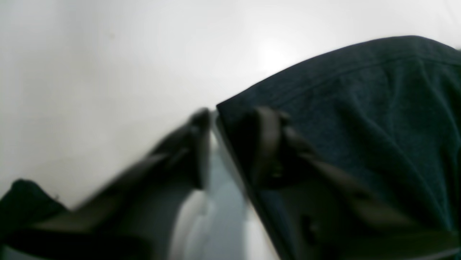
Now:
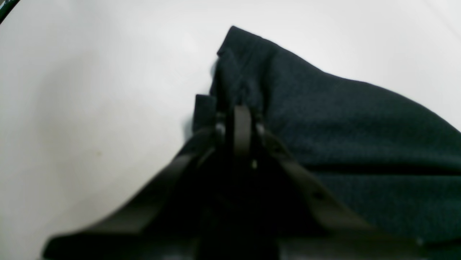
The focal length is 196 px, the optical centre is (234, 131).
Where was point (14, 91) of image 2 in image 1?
out of view
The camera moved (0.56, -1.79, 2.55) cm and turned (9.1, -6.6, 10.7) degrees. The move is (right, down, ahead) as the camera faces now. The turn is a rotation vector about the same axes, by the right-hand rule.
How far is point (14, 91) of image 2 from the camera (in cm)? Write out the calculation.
In image 1: out of view, so can't triangulate
Depth by eye ≈ 15.8 cm
